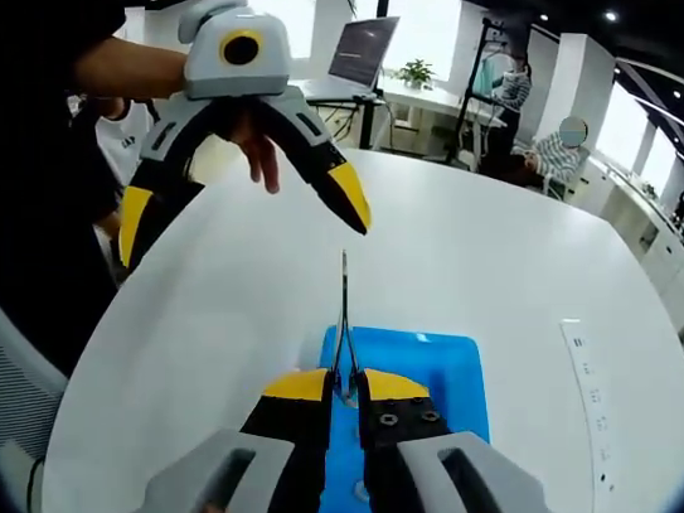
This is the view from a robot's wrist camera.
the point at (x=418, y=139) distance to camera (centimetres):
257.2
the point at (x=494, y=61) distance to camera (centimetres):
111.9
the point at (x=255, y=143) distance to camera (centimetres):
21.3
